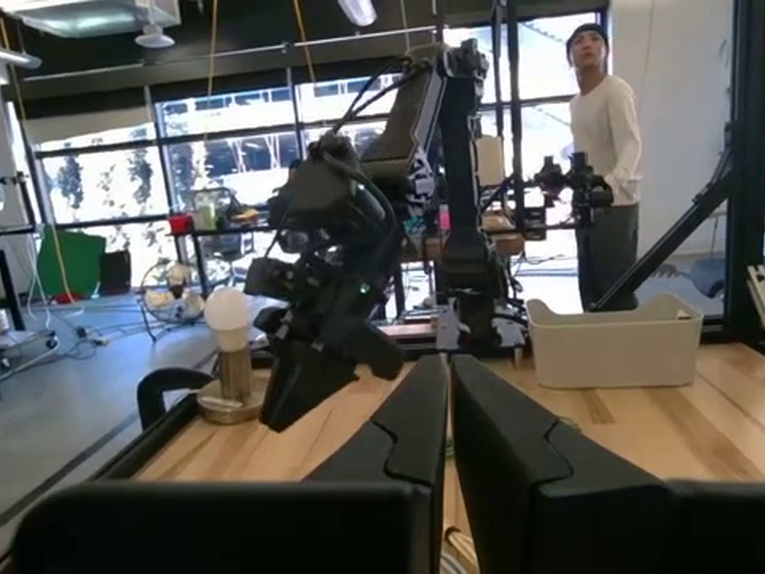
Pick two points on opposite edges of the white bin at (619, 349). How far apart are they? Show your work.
Physical size ≈ 18.3 cm
Opposite edges: (533, 346), (699, 338)
Size in the image = sqrt((699 - 533)^2 + (346 - 338)^2) = 166 px
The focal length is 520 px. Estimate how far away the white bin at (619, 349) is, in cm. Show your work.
Distance from the camera = focal length * physical size / size in the image = 520 * 18.3 / 166 = 57.3 cm
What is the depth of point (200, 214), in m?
4.07
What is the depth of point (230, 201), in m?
4.30
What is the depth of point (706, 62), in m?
3.41
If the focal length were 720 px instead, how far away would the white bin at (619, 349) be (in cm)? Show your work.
Distance from the camera = focal length * physical size / size in the image = 720 * 18.3 / 166 = 79.4 cm
